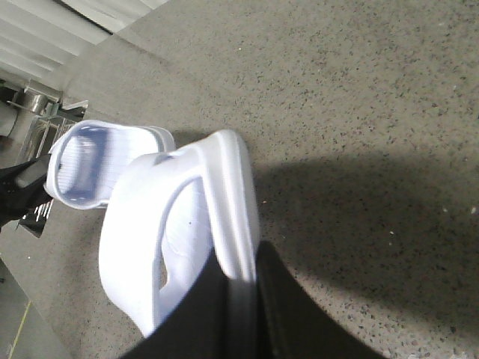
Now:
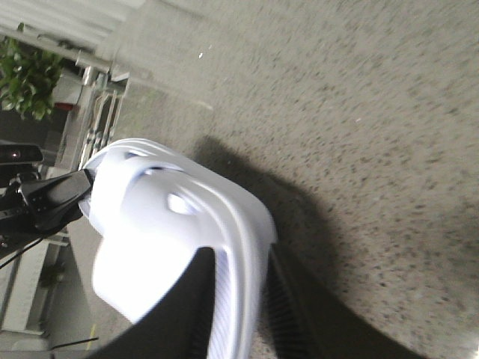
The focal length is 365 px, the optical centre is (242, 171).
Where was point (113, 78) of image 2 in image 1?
[64, 107]
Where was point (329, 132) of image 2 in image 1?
[311, 121]
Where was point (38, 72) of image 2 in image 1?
out of view
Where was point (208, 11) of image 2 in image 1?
[185, 44]
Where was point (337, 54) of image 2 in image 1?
[313, 70]
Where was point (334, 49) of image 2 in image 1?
[310, 67]
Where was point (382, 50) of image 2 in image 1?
[347, 65]
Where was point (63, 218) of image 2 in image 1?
moved
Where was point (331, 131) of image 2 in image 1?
[312, 121]
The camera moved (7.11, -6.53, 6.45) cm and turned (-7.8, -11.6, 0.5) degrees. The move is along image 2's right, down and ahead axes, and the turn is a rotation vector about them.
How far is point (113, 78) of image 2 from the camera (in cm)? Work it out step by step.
Match in image 1: (64, 107)
Lens distortion: small
With the camera's turn undone = (64, 107) rotated by (7.8, 11.6, -0.5) degrees = (144, 62)
Parallax in x = 144 - 113 = 31 px
Pixels from centre = 144 - 242 = -98 px
Depth = (focal length * move right - pixels from centre * move ahead) / parallax = (365 * 7.11 - (-98) * 6.45) / 31 = (2595.15 - (-632.1)) / 31 = 3227.25 / 31 = 104.1 cm
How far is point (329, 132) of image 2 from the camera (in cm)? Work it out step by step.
Match in image 1: (311, 121)
Lens distortion: small
With the camera's turn undone = (311, 121) rotated by (7.8, 11.6, -0.5) degrees = (395, 63)
Parallax in y = 63 - 132 = -69 px
Pixels from centre = 63 - 171 = -108 px
Depth = (focal length * move down - pixels from centre * move ahead) / parallax = (365 * (-6.53) - (-108) * 6.45) / (-69) = (-2383.45 - (-696.6)) / (-69) = -1686.85 / (-69) = 24.4 cm
